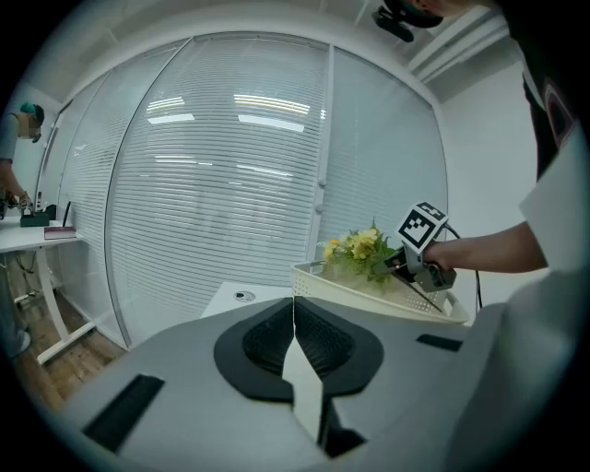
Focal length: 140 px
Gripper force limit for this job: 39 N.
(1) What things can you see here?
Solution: Gripper, basket, yellow flowers, people, handheld device, glass partition, blinds, white desk
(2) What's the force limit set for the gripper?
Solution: The gripper force limit is 39 N.
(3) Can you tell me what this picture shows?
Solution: A fisheye view over a gripper shows a bright room with glass partitions and blinds, where one person holds a device at a basket of yellow flowers and another stands at a desk on the left.
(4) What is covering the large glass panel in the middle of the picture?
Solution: Horizontal blinds
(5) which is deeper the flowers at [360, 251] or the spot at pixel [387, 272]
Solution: the flowers at [360, 251]
